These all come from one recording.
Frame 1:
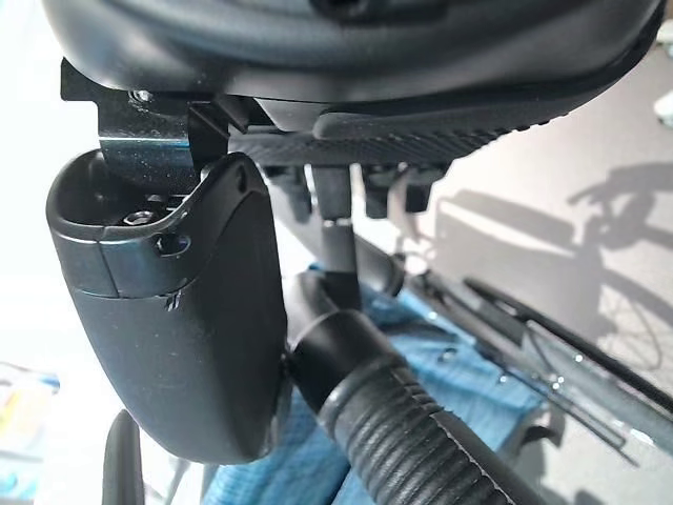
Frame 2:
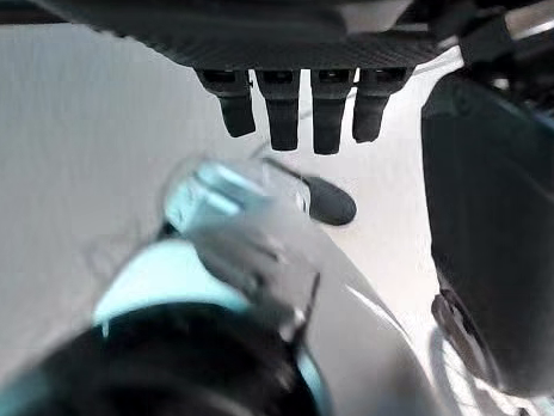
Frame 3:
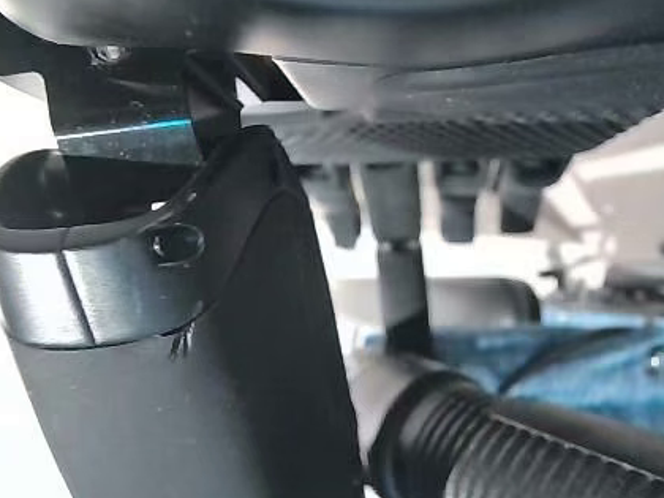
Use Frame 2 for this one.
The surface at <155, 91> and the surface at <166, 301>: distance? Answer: 0.500 metres
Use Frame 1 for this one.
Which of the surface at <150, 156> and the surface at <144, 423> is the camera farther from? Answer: the surface at <144, 423>
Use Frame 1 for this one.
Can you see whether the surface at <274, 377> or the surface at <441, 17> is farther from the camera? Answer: the surface at <274, 377>
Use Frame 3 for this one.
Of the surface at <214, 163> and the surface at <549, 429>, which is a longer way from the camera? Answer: the surface at <549, 429>
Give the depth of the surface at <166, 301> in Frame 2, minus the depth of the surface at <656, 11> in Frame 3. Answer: 0.088 metres
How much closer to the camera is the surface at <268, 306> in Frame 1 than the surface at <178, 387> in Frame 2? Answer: 0.025 metres
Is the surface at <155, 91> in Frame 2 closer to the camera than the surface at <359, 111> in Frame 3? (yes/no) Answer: no
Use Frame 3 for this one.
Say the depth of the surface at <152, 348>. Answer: 0.063 metres
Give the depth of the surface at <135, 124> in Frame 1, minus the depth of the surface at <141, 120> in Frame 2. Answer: -0.522 metres
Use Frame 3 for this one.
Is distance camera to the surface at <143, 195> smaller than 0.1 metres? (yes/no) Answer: yes
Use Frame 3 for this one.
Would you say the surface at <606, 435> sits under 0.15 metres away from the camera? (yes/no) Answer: yes
